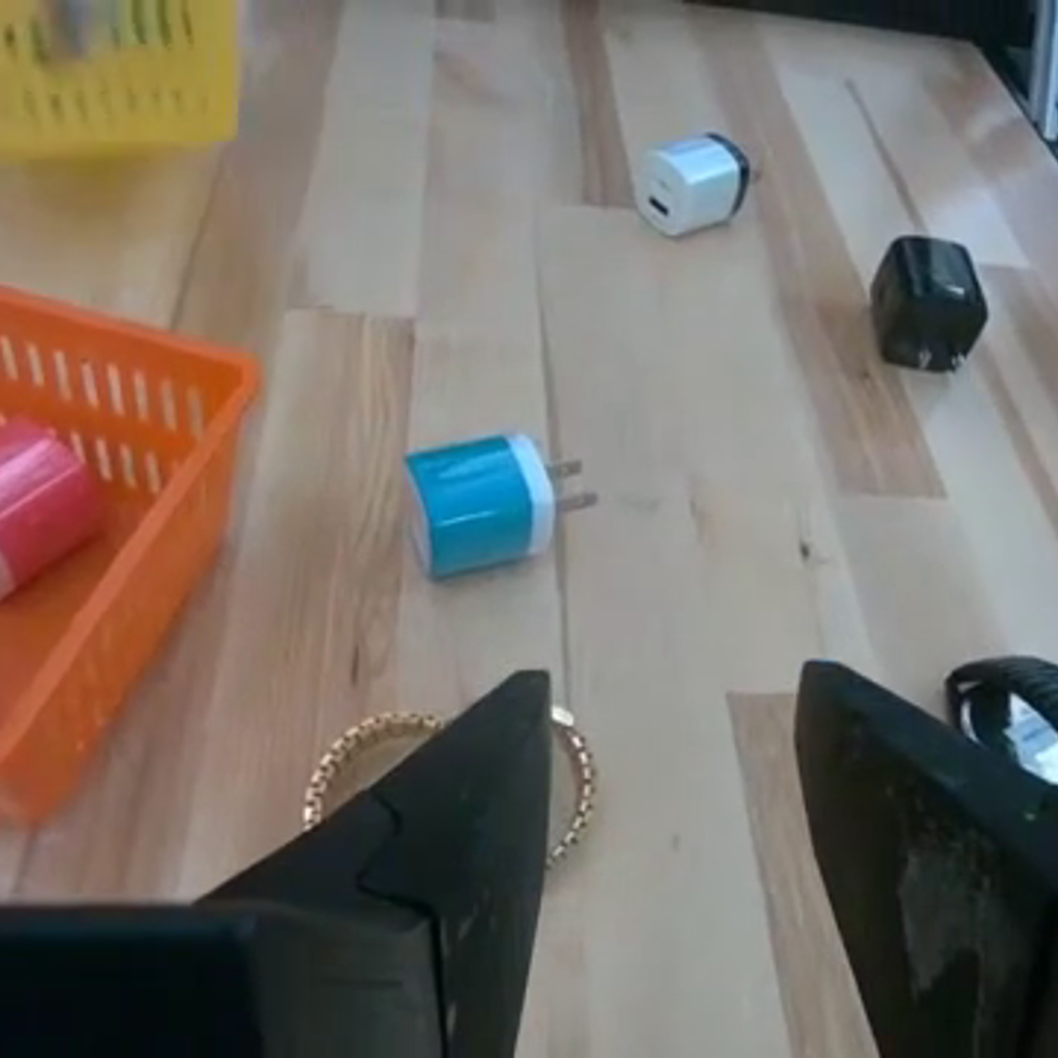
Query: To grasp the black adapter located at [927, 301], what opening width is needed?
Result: About 4.2 centimetres.
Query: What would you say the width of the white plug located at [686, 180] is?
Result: About 4.7 centimetres.
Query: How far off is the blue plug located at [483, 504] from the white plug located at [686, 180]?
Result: About 18.5 centimetres.
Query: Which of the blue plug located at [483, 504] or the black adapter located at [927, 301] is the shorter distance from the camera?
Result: The blue plug.
